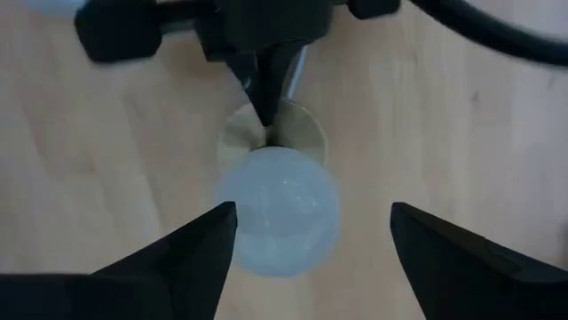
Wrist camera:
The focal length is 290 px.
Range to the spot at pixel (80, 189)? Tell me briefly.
Seen from the camera, the spot at pixel (80, 189) lies at a depth of 262 millimetres.

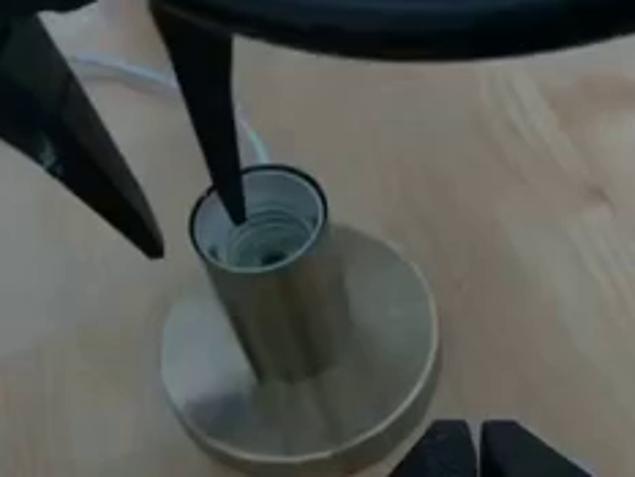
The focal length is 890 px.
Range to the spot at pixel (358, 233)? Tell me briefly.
Seen from the camera, the spot at pixel (358, 233) lies at a depth of 344 millimetres.

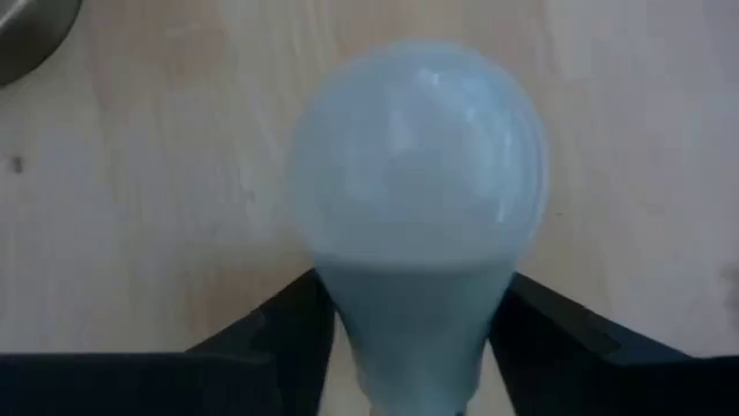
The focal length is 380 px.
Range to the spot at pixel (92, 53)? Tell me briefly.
Seen from the camera, the spot at pixel (92, 53) lies at a depth of 132 millimetres.

